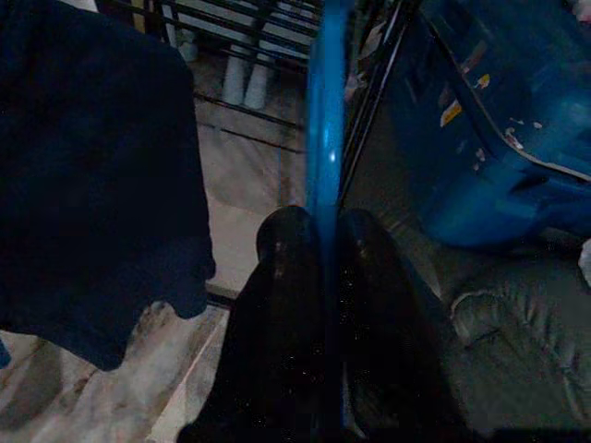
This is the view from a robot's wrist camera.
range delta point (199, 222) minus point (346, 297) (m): 0.284
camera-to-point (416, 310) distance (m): 0.063
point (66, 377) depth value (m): 0.673
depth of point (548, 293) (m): 0.391
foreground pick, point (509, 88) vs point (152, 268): point (152, 268)
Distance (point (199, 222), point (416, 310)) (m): 0.319
